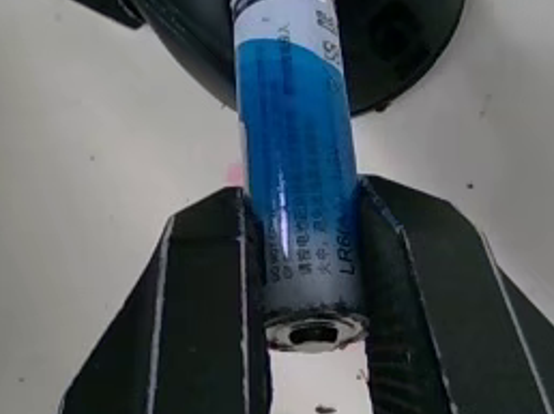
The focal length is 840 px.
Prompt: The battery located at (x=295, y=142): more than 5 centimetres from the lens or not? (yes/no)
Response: Yes.

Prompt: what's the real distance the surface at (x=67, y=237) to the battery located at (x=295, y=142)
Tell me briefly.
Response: The distance is about 7.4 centimetres.

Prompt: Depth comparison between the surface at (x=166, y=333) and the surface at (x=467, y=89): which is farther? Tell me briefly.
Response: The surface at (x=467, y=89) lies farther out.

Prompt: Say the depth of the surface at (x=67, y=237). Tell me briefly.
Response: Roughly 15.9 centimetres from the viewpoint.

